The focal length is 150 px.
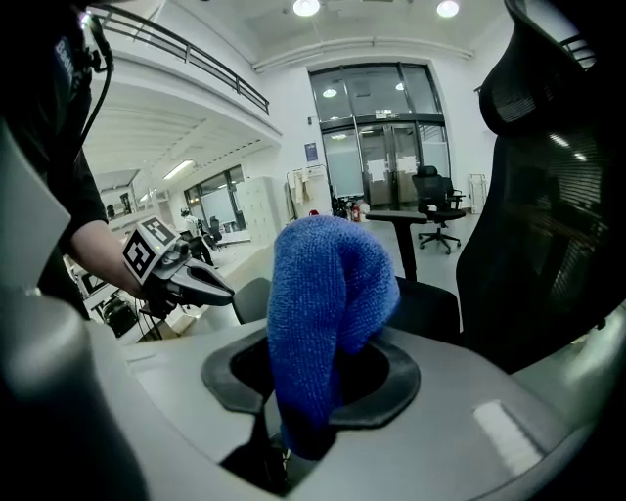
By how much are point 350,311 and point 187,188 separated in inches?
279.89

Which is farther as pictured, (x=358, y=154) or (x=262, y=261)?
(x=358, y=154)

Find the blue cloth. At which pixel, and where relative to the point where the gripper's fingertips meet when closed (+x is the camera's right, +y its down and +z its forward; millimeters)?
(322, 314), offset (11, -23, -46)

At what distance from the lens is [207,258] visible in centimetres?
305.8

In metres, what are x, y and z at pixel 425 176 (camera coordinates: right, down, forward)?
(1.753, -1.065, 1.853)

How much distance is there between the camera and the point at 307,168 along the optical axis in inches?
135.85

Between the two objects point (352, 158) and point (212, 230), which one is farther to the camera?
point (212, 230)

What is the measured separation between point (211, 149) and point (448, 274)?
5.151 m

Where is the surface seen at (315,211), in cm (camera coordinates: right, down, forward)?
(5.6, -87.9, 385.2)

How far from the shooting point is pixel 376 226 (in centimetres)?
312.2

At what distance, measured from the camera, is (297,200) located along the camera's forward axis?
367.6 centimetres

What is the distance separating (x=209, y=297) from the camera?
196mm

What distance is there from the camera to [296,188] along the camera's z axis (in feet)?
11.722

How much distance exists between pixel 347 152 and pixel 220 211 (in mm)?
4724

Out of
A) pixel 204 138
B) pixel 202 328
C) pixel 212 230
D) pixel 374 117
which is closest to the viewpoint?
pixel 202 328

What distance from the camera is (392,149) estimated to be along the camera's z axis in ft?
10.519

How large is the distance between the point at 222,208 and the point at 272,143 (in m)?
3.022

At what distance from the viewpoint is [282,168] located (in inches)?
145.18
